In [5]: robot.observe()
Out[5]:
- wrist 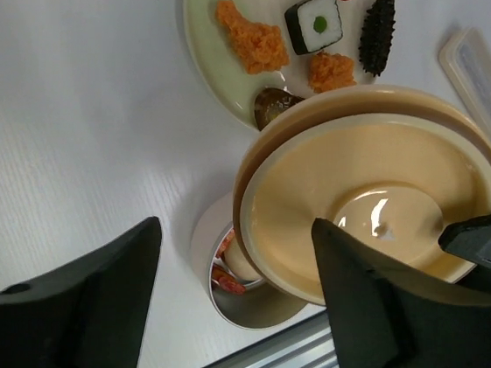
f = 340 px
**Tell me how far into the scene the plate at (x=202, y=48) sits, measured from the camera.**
279 mm

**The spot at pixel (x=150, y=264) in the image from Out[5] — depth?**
126 mm

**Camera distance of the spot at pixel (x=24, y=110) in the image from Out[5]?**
246 mm

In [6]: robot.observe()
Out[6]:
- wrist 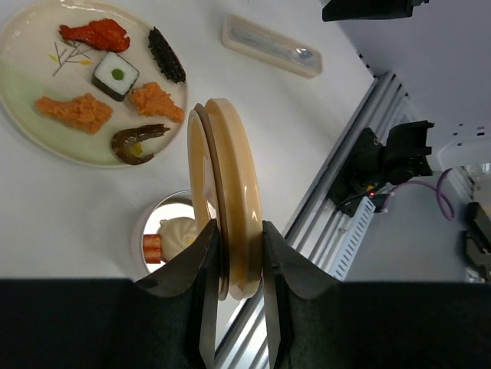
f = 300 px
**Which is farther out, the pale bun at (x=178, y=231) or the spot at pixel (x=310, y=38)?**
The spot at pixel (x=310, y=38)

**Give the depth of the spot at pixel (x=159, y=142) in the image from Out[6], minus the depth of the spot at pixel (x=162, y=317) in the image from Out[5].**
55 mm

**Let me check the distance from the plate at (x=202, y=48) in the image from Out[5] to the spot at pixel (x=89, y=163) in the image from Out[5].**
131 mm

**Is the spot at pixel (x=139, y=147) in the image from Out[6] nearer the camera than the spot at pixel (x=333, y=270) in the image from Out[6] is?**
Yep

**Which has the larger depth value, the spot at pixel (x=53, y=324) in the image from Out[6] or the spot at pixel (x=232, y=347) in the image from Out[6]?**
The spot at pixel (x=232, y=347) in the image from Out[6]

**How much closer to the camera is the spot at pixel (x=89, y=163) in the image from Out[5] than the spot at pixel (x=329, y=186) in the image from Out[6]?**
274 mm

